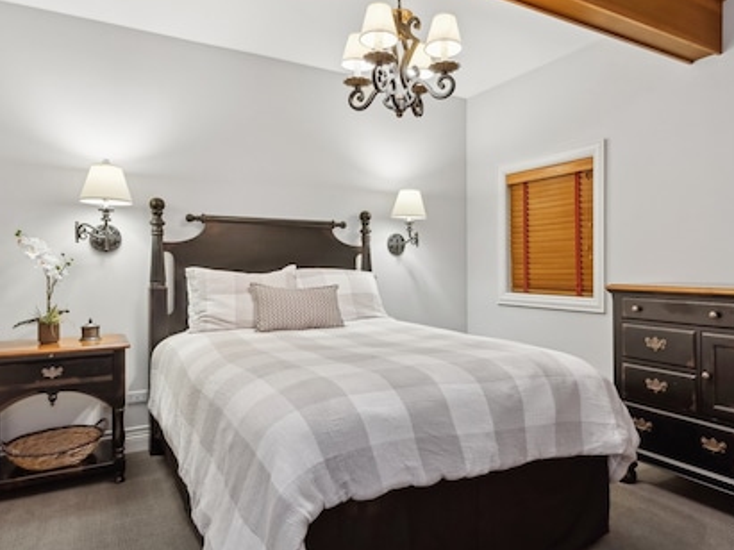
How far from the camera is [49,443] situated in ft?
9.53

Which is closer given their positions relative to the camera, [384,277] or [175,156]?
[175,156]

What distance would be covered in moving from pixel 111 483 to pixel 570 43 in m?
3.90

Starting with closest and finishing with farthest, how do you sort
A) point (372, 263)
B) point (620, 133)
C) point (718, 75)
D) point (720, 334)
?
point (720, 334) < point (718, 75) < point (620, 133) < point (372, 263)

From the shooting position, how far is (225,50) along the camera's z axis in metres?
3.65

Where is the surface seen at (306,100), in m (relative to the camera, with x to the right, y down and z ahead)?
(-0.45, -1.30, 3.96)

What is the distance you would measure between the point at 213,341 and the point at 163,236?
1.08 metres

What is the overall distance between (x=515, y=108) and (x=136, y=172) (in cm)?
287

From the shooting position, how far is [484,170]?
4.55m

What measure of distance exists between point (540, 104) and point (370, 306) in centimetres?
202

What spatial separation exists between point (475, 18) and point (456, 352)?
2.17 metres

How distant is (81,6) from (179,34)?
22.3 inches

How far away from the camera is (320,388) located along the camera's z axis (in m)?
1.65

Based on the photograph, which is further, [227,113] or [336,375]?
[227,113]

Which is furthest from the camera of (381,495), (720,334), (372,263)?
(372,263)

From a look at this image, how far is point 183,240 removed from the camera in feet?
11.4

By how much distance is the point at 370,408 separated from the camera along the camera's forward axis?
160cm

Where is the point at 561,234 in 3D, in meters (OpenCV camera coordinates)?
(1.44, -0.30, 3.91)

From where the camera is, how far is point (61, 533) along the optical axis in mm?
2295

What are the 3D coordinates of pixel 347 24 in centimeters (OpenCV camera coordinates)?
(-12, -156, 329)

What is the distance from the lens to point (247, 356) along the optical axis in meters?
2.22

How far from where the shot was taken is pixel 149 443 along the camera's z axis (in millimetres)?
3334

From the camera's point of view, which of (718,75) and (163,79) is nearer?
(718,75)
